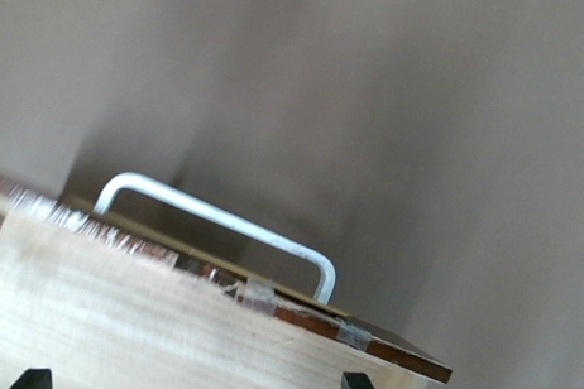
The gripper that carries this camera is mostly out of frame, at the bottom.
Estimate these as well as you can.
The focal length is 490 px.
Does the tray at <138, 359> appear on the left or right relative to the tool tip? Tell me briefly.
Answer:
Left, no doubt.
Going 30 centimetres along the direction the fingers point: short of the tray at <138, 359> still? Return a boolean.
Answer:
false
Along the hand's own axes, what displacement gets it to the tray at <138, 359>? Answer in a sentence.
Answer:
You'd move 5.4 centimetres to the left, 6.8 centimetres down and 17.9 centimetres forward.
